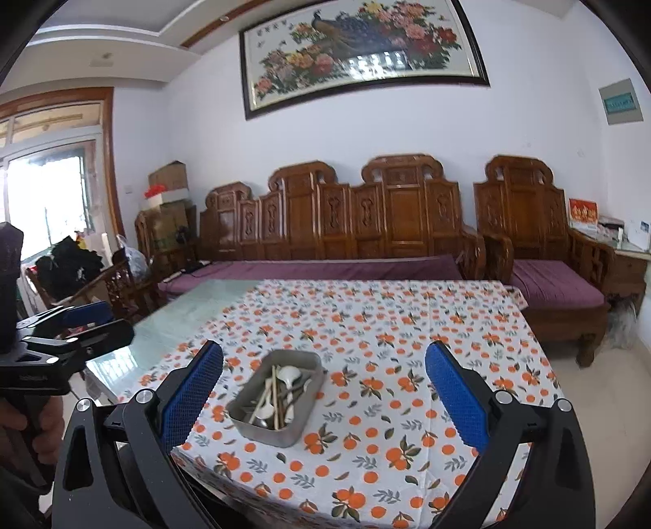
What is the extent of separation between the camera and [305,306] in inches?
32.36

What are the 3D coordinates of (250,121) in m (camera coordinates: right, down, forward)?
(-0.588, -1.216, 1.670)

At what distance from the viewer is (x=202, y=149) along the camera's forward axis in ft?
6.265

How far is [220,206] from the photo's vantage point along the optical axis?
6.479 ft

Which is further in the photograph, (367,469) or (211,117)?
(211,117)

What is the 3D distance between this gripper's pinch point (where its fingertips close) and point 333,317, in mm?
614

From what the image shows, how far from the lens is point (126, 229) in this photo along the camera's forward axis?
180.4cm

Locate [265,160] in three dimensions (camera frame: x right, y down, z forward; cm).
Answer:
(-45.1, -87.6, 175.2)

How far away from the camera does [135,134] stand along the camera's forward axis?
168.6 cm

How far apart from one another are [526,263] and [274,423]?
1.485m

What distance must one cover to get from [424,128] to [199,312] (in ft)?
5.250

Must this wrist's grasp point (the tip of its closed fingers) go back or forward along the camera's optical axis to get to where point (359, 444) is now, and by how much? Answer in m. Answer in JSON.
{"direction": "forward", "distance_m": 0.204}

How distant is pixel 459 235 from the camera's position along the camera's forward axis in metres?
1.335

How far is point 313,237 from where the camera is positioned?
5.554 feet

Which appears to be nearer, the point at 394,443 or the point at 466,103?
the point at 394,443

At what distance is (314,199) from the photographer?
5.434ft

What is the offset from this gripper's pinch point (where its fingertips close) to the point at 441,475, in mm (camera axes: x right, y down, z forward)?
(169, 253, 116)

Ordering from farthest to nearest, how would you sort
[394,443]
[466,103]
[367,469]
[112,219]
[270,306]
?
[112,219] > [466,103] > [270,306] > [394,443] > [367,469]

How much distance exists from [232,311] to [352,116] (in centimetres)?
141.8

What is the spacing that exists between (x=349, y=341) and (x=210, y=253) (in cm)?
185.9

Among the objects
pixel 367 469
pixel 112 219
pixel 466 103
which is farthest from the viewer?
pixel 112 219

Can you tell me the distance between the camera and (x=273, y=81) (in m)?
1.467

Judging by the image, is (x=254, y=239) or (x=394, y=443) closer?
(x=394, y=443)

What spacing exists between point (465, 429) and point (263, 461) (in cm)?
37.7

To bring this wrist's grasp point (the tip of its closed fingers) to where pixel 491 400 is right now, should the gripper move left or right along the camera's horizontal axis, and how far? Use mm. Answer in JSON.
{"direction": "right", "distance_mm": 56}

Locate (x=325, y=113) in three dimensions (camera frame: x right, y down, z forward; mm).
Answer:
(7, -1108, 1474)

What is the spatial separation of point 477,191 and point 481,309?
99.3 centimetres
